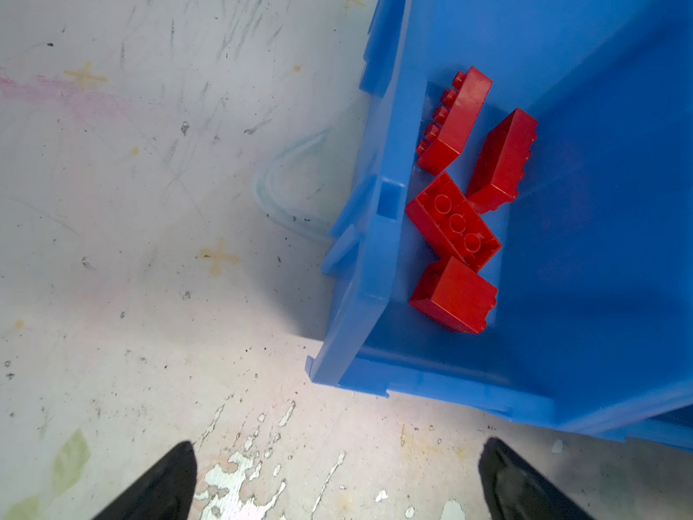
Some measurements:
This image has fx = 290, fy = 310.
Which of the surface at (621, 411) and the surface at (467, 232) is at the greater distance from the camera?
the surface at (467, 232)
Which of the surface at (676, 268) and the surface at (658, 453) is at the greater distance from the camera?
the surface at (658, 453)
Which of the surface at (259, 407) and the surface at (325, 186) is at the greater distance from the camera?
the surface at (325, 186)
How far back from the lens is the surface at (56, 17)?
19.2 centimeters
